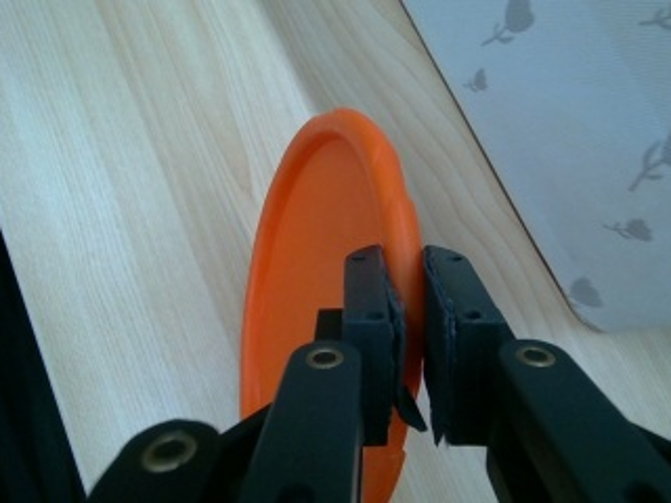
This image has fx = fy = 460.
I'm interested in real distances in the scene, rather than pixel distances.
the point at 296,392 → the point at 72,480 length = 25.0 cm.
depth to the point at 72,480 = 24.9 cm.
the point at 156,363 distance to camera = 23.2 cm.
direct distance the point at 107,239–the point at 196,321 = 6.4 cm.
nearest pick (the point at 296,392, the point at 183,231) = The point at 296,392.
the point at 458,158 distance to camera = 27.3 cm.
Euclidean distance the point at 156,363 to the point at 458,158 = 20.2 cm.
camera depth of the point at 196,321 = 23.8 cm.
